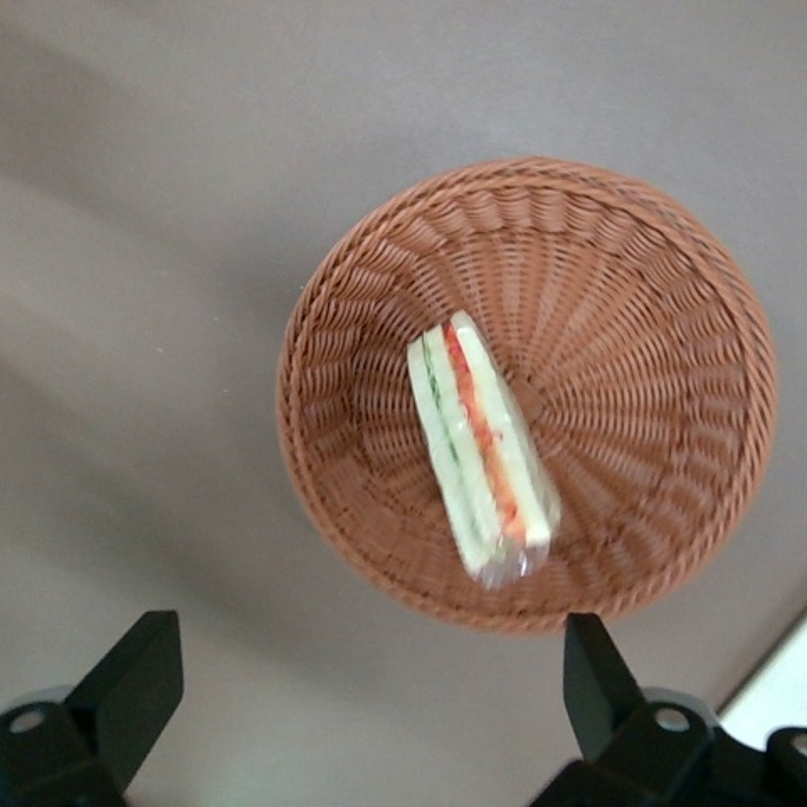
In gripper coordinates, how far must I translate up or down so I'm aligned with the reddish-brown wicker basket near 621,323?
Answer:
up: 0.066 metres
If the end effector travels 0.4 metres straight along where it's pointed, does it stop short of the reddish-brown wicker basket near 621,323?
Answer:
no
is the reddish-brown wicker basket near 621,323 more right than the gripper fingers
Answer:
yes
